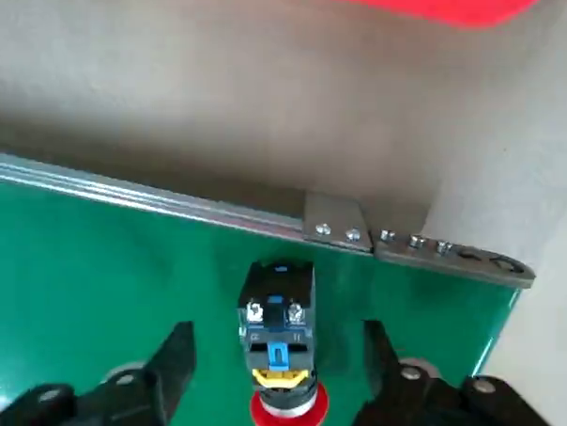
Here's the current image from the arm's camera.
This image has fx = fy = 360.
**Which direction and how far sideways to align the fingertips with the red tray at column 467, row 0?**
Right by 8.4 cm.

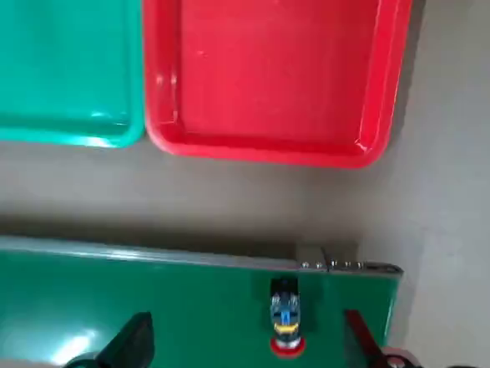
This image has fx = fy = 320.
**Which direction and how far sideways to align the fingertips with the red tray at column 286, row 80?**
Right by 2.8 cm.

